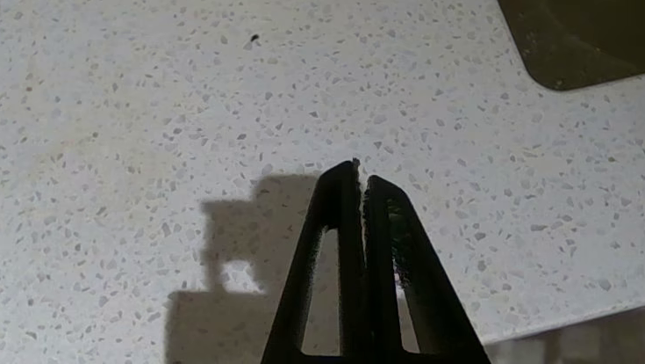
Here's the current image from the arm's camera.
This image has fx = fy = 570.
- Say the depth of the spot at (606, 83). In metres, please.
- Roughly 0.281 m.
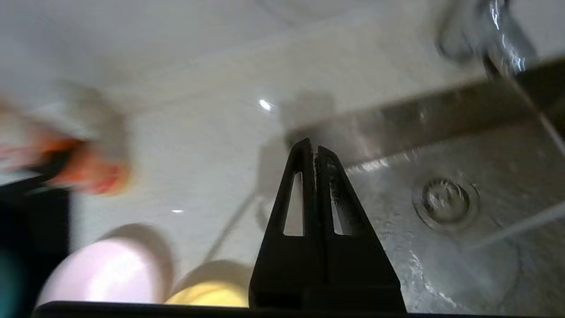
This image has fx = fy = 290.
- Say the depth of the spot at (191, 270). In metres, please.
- Roughly 0.332 m.
